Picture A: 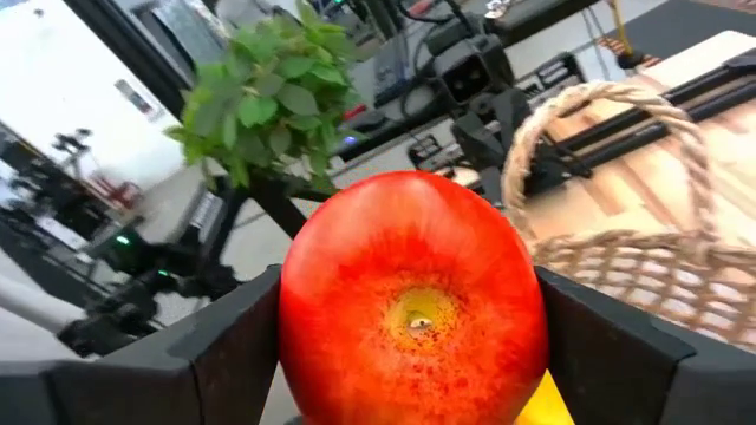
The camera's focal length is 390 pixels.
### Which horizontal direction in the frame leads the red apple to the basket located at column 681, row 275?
right

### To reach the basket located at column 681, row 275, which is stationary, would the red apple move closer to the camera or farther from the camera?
farther

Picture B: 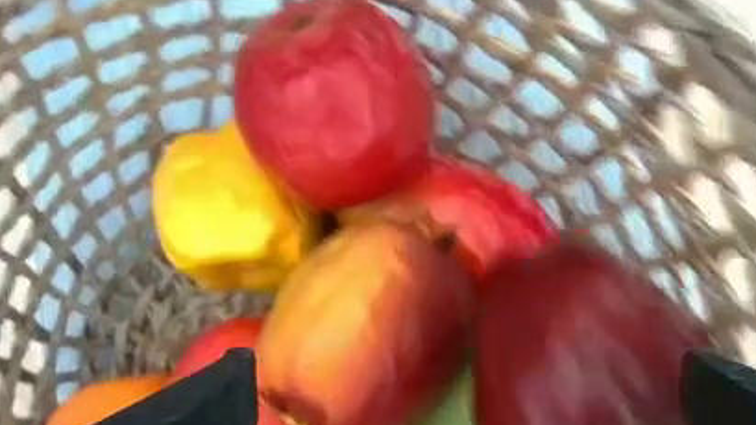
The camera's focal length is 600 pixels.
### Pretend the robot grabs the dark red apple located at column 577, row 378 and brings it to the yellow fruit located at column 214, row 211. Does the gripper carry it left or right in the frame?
left

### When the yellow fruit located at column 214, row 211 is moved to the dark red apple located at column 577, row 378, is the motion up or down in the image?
down

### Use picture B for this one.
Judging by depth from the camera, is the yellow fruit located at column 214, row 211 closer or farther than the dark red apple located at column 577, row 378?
farther

